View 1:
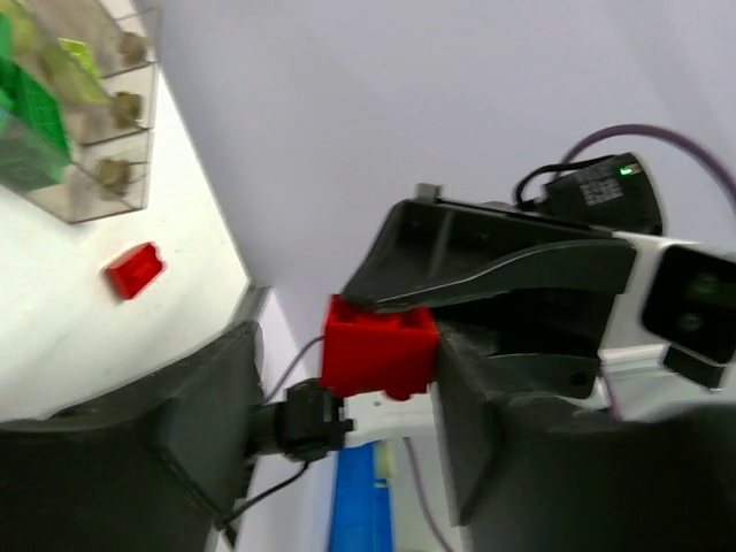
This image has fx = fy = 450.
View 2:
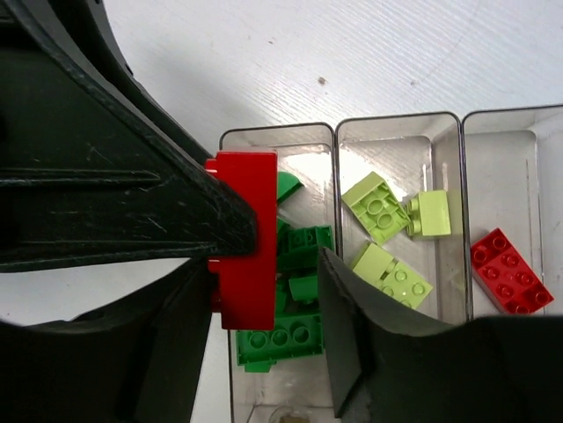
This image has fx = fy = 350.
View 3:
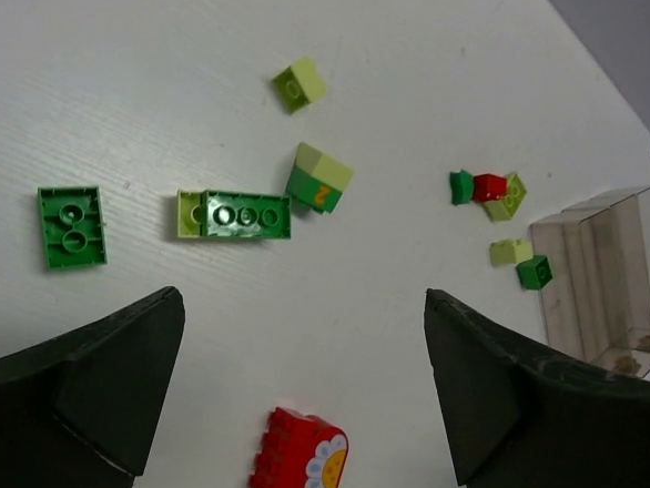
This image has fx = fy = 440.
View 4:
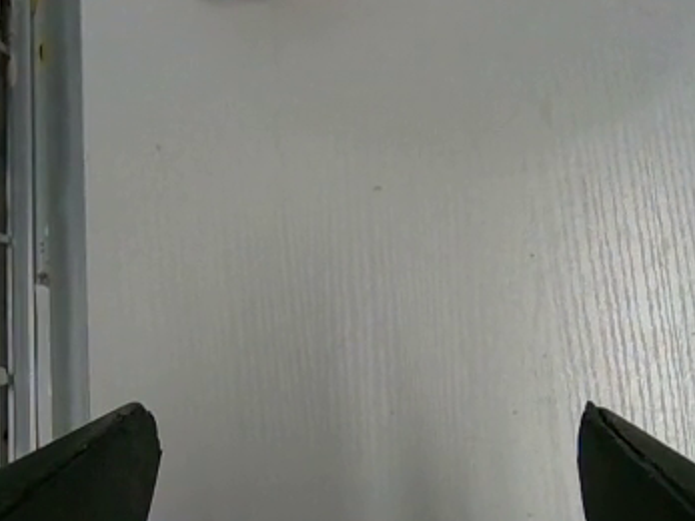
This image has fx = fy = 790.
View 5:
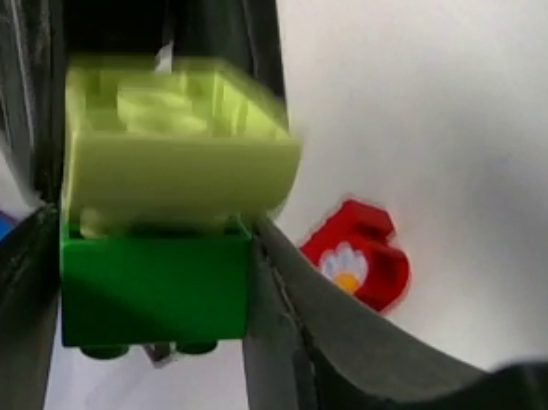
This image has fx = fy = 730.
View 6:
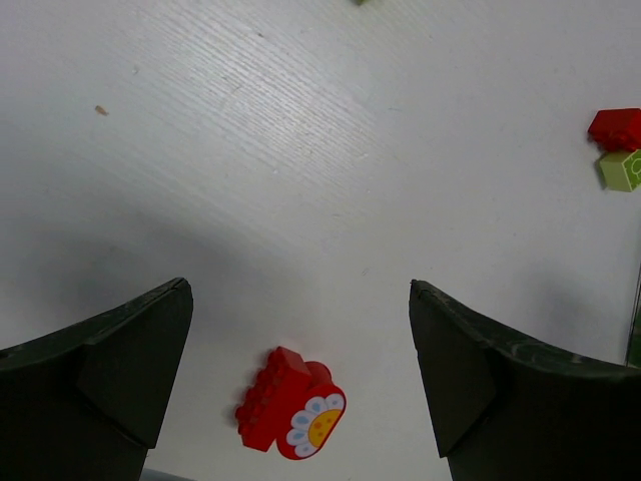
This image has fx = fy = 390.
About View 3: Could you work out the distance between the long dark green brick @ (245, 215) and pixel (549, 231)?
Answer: Roughly 0.387 m.
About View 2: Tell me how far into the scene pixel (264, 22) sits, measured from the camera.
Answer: Roughly 0.292 m.
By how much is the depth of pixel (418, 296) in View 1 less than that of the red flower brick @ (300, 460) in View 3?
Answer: 0.173 m.
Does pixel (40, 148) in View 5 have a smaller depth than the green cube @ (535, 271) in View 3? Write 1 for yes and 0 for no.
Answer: 1
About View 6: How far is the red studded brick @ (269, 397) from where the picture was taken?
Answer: Roughly 0.264 m.
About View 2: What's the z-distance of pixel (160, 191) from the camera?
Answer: Roughly 0.103 m.
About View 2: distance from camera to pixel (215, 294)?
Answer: Roughly 0.132 m.
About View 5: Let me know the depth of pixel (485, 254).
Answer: Roughly 0.401 m.
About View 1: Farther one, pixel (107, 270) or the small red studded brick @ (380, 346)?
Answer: Pixel (107, 270).
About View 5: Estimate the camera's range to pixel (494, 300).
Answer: Roughly 0.389 m.
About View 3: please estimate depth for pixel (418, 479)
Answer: Roughly 0.426 m.
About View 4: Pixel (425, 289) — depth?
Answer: Roughly 0.329 m.
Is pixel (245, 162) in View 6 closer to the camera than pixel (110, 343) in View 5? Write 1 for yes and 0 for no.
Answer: 0
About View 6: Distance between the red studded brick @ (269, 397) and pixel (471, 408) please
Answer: Roughly 0.197 m.
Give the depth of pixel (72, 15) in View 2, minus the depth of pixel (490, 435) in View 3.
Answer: 0.034 m.
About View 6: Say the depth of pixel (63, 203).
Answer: Roughly 0.224 m.
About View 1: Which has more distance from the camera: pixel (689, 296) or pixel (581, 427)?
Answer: Pixel (689, 296).
